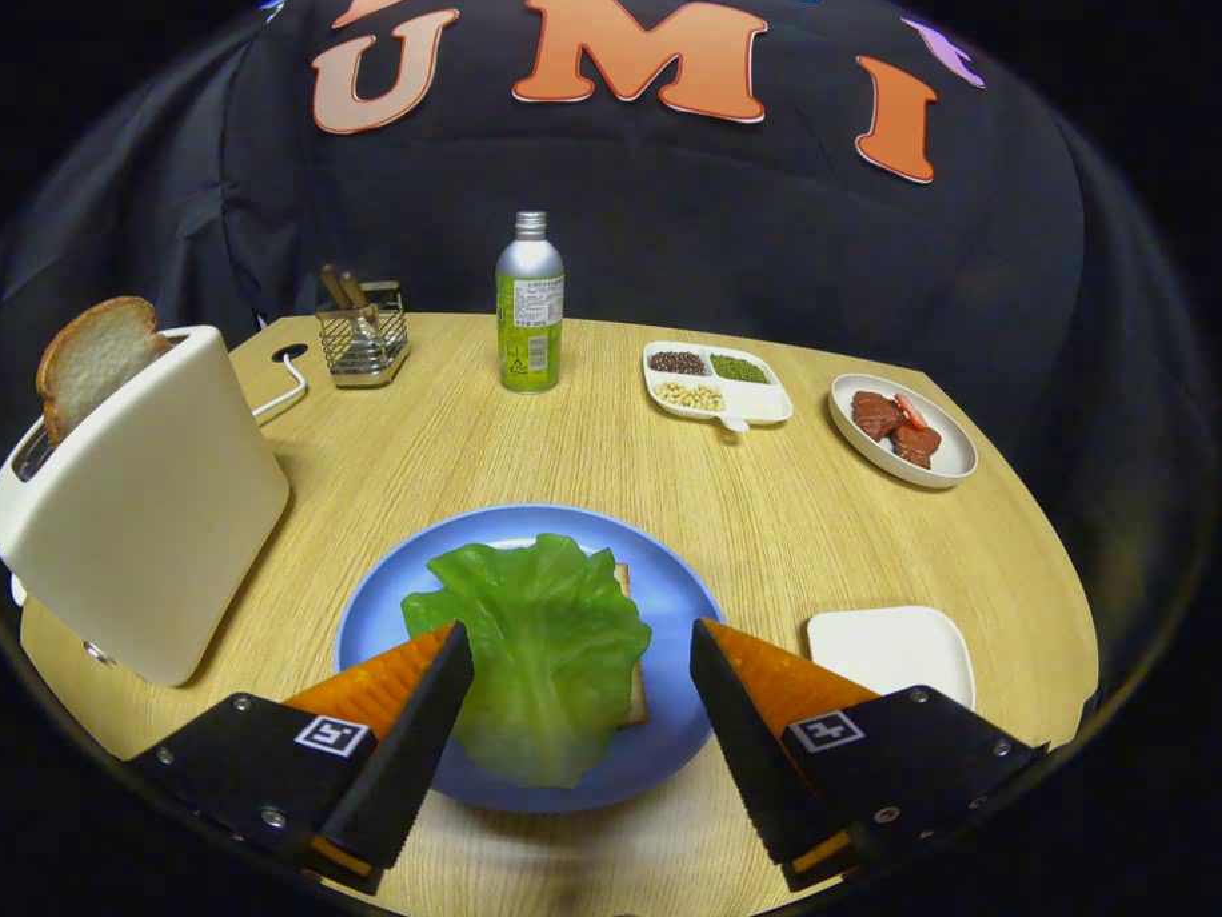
Give me the width of the bottle @ (532, 267), please. Measure in inches. Reply in plain English.
=> Approximately 2.4 inches.
Estimate, in the real 3D scene, the distance from the green lettuce leaf @ (544, 607) to the bread slice @ (639, 701). Measure in inches. Reply in plain English.
=> Looks like 2.9 inches.
Camera distance of the bread slice @ (639, 701), in inches? Reply in plain English.
=> Maybe 7.2 inches.
Hey, which is nearer the camera, the green lettuce leaf @ (544, 607) or the bottle @ (532, 267)? Reply in plain English.
=> That's the green lettuce leaf.
